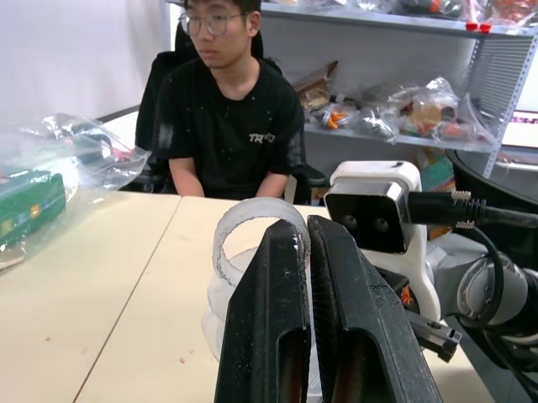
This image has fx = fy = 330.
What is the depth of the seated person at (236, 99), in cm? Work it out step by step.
Real size: about 38.1 cm
Edges: (158, 99), (298, 99)
Apparent size = 298 - 158 = 140 px
Depth = focal length * real size / apparent size = 330 * 38.1 / 140 = 89.8 cm
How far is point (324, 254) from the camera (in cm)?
7.5
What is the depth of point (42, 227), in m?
0.442
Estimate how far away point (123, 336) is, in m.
0.324
